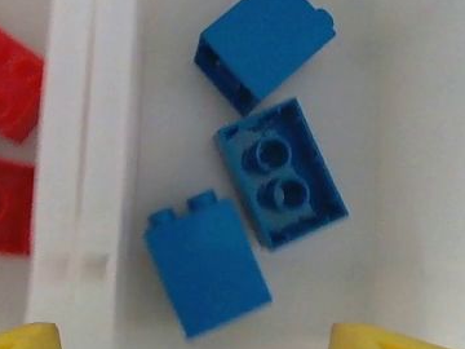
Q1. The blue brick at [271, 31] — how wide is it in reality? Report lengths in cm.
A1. I'd say 3.1 cm.

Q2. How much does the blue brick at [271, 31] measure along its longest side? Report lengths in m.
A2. It's 0.047 m long.

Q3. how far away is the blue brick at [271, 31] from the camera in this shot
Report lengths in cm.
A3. Depth: 18.0 cm.

